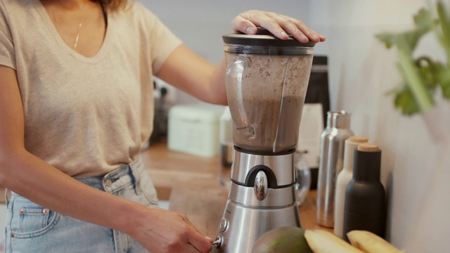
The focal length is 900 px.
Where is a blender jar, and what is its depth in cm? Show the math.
Position in the image: (266, 89)
Edges: (264, 29), (266, 152)
Apparent size = sqrt((266 - 264)**2 + (152 - 29)**2) = 123 px
True size ~ 22.2 cm
Depth = focal length * true size / apparent size = 900 * 22.2 / 123 = 162.4 cm
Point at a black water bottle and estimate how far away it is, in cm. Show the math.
Position in the image: (365, 193)
Edges: (363, 230), (368, 143)
Apparent size = sqrt((368 - 363)**2 + (230 - 143)**2) = 87 px
True size ~ 17.1 cm
Depth = focal length * true size / apparent size = 900 * 17.1 / 87 = 176.9 cm
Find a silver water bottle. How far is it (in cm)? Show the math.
Position in the image: (331, 164)
Edges: (321, 225), (339, 111)
Apparent size = sqrt((339 - 321)**2 + (225 - 111)**2) = 115 px
True size ~ 25.5 cm
Depth = focal length * true size / apparent size = 900 * 25.5 / 115 = 199.6 cm
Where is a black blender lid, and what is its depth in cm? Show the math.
Position in the image: (263, 39)
Edges: (222, 36), (315, 43)
Apparent size = sqrt((315 - 222)**2 + (43 - 36)**2) = 93 px
True size ~ 16.3 cm
Depth = focal length * true size / apparent size = 900 * 16.3 / 93 = 157.7 cm
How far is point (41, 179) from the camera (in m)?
1.697
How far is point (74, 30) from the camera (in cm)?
189.9
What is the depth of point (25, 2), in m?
1.819
